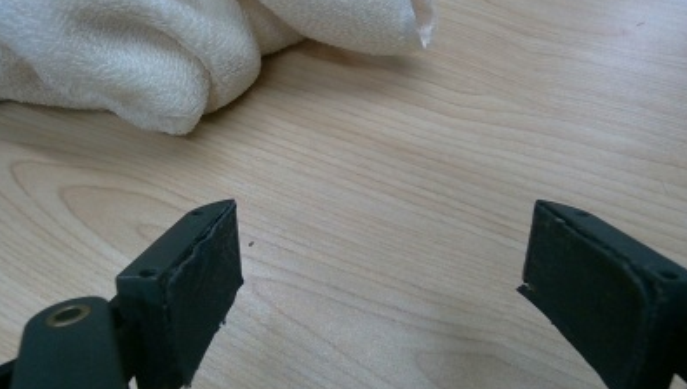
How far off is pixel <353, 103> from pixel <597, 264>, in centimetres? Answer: Approximately 13.0 centimetres.
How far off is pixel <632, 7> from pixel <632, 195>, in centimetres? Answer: Approximately 15.6 centimetres.
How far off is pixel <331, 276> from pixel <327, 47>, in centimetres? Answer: Approximately 13.0 centimetres.
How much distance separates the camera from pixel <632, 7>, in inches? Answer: Pixel <632, 7> sits about 9.1 inches away.
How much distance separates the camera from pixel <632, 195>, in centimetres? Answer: 14.8 centimetres, roughly.
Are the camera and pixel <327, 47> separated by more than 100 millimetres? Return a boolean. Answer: true
